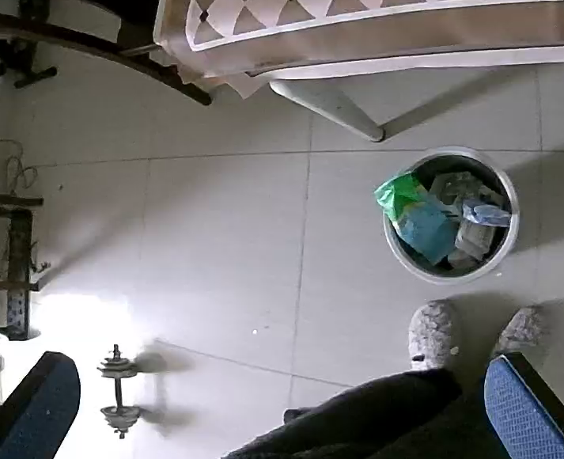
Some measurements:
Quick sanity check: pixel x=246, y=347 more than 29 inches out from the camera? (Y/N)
Y
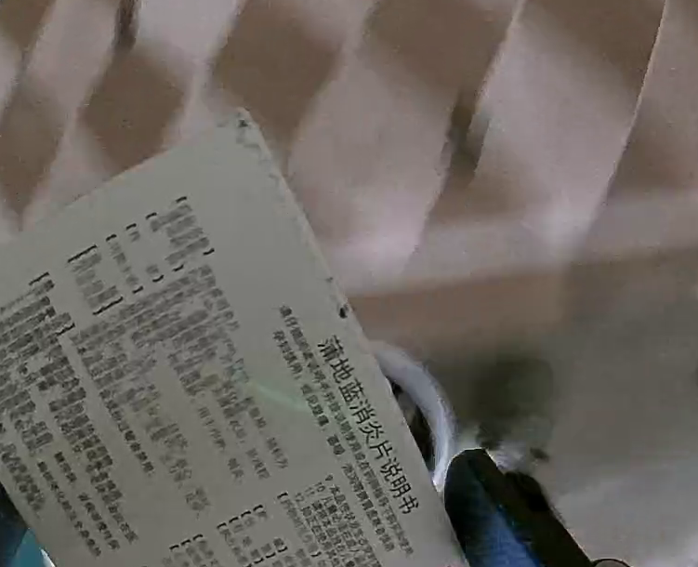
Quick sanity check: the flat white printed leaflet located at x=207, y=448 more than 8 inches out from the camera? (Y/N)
N
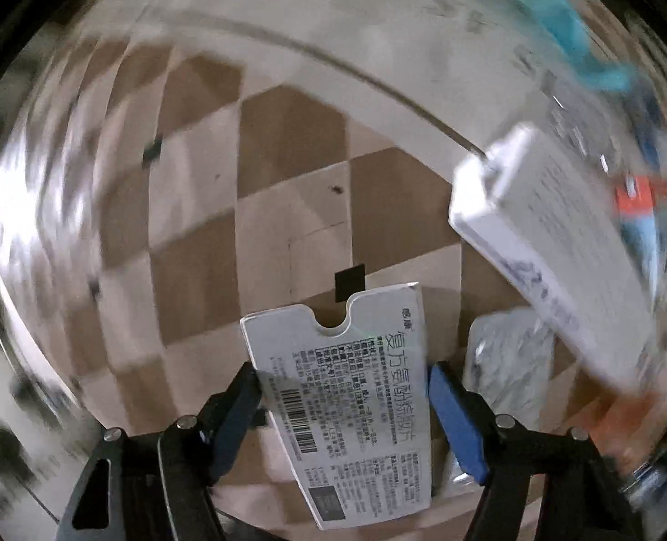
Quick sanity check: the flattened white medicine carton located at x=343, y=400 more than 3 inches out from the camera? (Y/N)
Y
